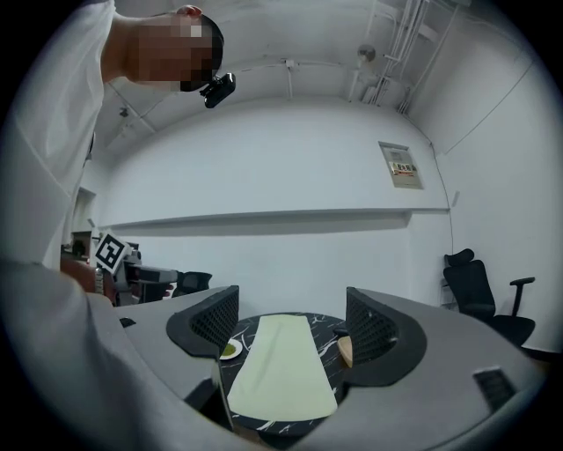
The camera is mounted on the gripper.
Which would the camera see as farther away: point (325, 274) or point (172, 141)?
point (172, 141)
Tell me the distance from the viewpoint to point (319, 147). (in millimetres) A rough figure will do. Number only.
1099
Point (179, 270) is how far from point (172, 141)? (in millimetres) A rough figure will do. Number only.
1700
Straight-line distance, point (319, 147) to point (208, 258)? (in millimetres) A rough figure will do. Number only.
1435
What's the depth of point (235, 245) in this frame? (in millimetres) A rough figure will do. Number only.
1106
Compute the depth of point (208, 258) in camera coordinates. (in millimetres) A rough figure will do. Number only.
1096
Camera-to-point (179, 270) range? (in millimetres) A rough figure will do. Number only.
1085
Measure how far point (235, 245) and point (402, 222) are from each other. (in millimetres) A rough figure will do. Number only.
1576
